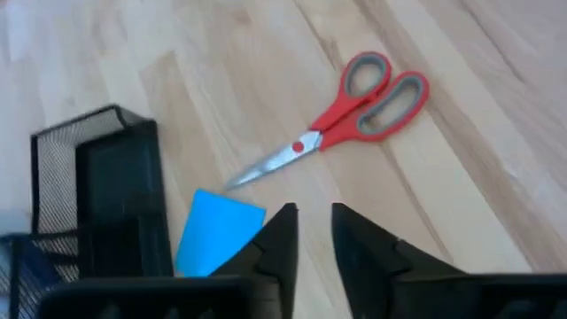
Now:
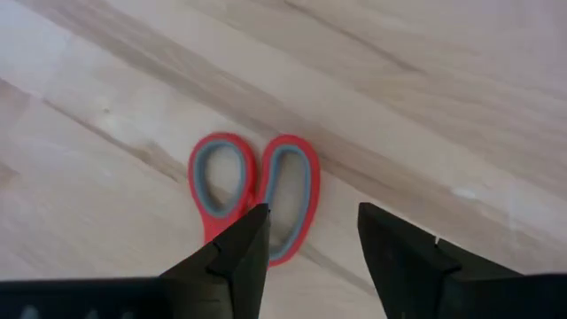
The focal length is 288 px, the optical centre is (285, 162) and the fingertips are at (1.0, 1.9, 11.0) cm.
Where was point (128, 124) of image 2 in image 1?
[327, 25]
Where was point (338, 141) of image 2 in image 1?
[445, 96]
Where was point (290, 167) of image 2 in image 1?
[406, 94]
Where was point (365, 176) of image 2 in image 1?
[449, 126]
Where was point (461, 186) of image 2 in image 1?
[508, 163]
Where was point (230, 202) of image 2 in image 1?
[358, 95]
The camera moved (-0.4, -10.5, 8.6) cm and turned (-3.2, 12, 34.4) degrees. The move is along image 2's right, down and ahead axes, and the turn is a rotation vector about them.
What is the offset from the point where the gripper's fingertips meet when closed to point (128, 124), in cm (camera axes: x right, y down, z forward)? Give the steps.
In image 1: (327, 25)
Lens distortion: small
With the camera's turn undone = (327, 25) rotated by (3.2, -12, -34.4) degrees = (176, 21)
Disparity in y = 21 - 124 = -103 px
Pixels from centre = 21 - 162 = -141 px
Depth = (focal length * move down - pixels from centre * move ahead) / disparity = (288 * (-10.5) - (-141) * 8.6) / (-103) = (-3024 - (-1212.6)) / (-103) = -1811.4 / (-103) = 17.6 cm
Right of the camera = (x - centre x) * depth / focal length = (128 - 285) * 17.6 / 288 = -9.6 cm
Down from the camera = (y - centre y) * depth / focal length = (124 - 162) * 17.6 / 288 = -2.3 cm
Offset = (right, down, depth) - fingertips = (-9.6, -2.3, 17.6) - (1.0, 1.9, 11.0) = (-10.6, -4.2, 6.6) cm
Is that point where the fingertips would close? no
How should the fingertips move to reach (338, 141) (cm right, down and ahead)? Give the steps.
In image 1: (445, 96)
Lens distortion: small
With the camera's turn undone = (445, 96) rotated by (3.2, -12, -34.4) degrees = (315, 26)
Disparity in y = 26 - 141 = -115 px
Pixels from centre = 26 - 162 = -136 px
Depth = (focal length * move down - pixels from centre * move ahead) / disparity = (288 * (-10.5) - (-136) * 8.6) / (-115) = (-3024 - (-1169.6)) / (-115) = -1854.4 / (-115) = 16.1 cm
Right of the camera = (x - centre x) * depth / focal length = (338 - 285) * 16.1 / 288 = 3.0 cm
Down from the camera = (y - centre y) * depth / focal length = (141 - 162) * 16.1 / 288 = -1.2 cm
Offset = (right, down, depth) - fingertips = (3.0, -1.2, 16.1) - (1.0, 1.9, 11.0) = (2.0, -3.1, 5.1) cm
Is that point where the fingertips would close? no
